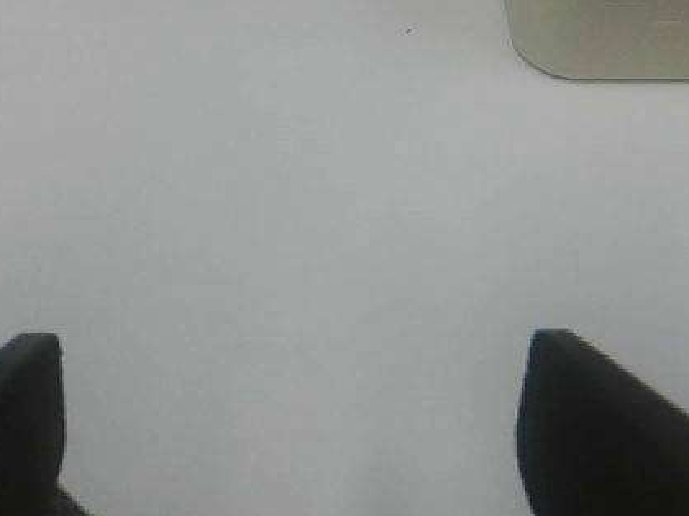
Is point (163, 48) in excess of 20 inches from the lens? no
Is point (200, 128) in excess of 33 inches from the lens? no
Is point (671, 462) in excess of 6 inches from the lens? no
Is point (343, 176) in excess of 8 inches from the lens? yes
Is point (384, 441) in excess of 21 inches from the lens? no
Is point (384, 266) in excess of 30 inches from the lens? no
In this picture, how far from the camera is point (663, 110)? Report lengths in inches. 16.1 inches
